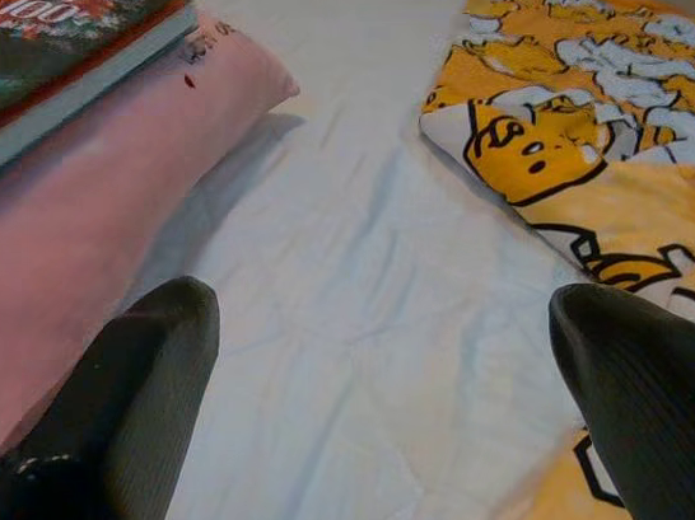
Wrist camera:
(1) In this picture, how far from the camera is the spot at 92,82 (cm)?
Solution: 27.2 centimeters
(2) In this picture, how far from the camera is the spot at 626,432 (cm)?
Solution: 7.8 centimeters
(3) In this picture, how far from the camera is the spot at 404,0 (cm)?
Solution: 88.9 centimeters
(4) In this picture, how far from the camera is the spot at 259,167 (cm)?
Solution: 44.6 centimeters
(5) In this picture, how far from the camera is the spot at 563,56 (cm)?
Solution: 72.4 centimeters
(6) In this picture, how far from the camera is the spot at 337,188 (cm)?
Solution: 43.4 centimeters
